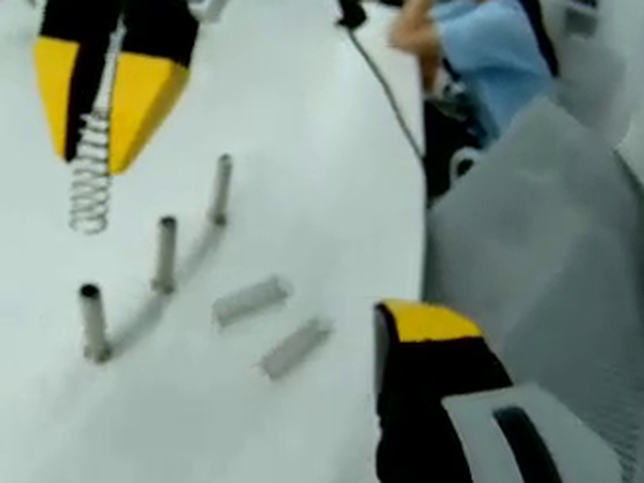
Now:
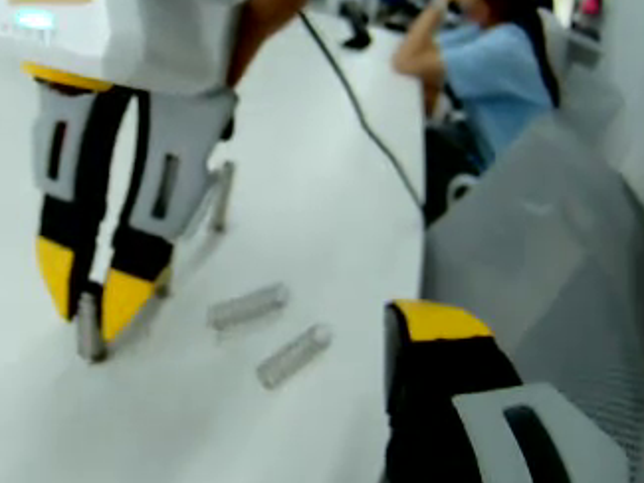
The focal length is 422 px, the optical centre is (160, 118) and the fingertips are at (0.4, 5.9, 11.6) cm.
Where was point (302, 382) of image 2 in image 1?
[306, 372]
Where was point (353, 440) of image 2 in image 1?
[356, 433]
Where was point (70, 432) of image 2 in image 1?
[78, 432]
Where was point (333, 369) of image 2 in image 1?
[337, 358]
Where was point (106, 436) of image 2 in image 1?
[113, 434]
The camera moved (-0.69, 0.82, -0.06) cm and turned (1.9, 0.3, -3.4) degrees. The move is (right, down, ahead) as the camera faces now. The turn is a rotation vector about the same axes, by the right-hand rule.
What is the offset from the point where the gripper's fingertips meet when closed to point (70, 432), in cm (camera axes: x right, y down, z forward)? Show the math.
Match in image 1: (78, 432)
Lens distortion: too large to triangulate
Estimated depth ≈ 16.0 cm
Right of the camera ≈ -4.4 cm
Down from the camera ≈ 15.3 cm
From the fingertips = (right, down, depth) − fingertips = (-4.4, 15.3, 16.0) − (0.4, 5.9, 11.6) = (-4.8, 9.4, 4.4) cm
Between the fingers? no
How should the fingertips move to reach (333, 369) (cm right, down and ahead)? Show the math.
Match in image 1: (337, 358)
Lens distortion: large, but it mostly cancels out here
With the camera's turn undone = (337, 358) rotated by (-1.9, -0.3, 3.4) degrees = (323, 387)
Shift in y = 387 − 369 = 18 px
Pixels from centre = 387 − 118 = 269 px
Depth = (focal length × move down − pixels from centre × move ahead) / shift = (422 × 0.82 − 269 × (-0.06)) / 18 = (346.04 − (-16.14)) / 18 = 362.18 / 18 = 20.1 cm
Right of the camera ≈ 10.2 cm
Down from the camera ≈ 14.8 cm
From the fingertips = (right, down, depth) − fingertips = (10.2, 14.8, 20.1) − (0.4, 5.9, 11.6) = (9.8, 8.9, 8.5) cm
Between the fingers? no
